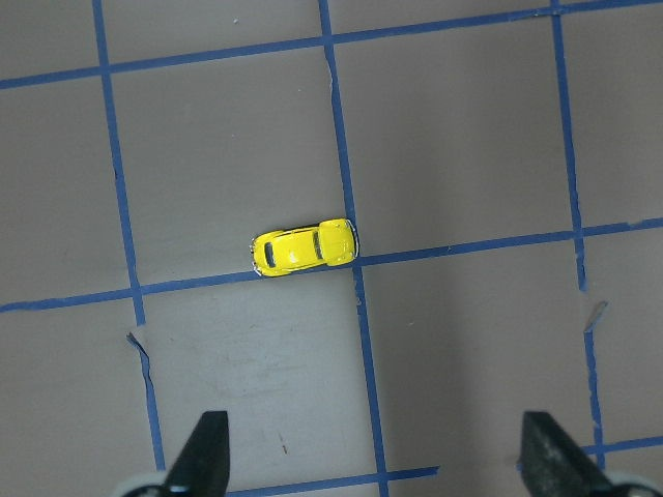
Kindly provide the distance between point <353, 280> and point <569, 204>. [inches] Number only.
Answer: 9.6
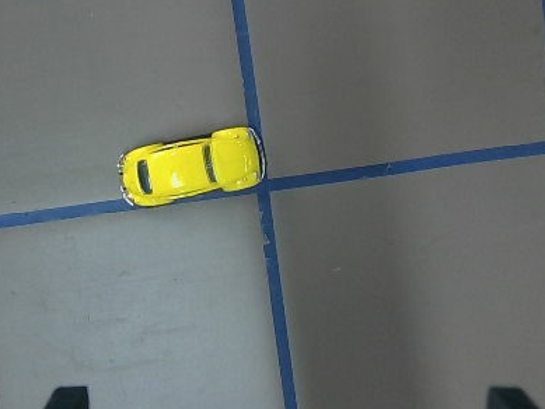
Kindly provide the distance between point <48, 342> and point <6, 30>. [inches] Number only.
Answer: 9.9
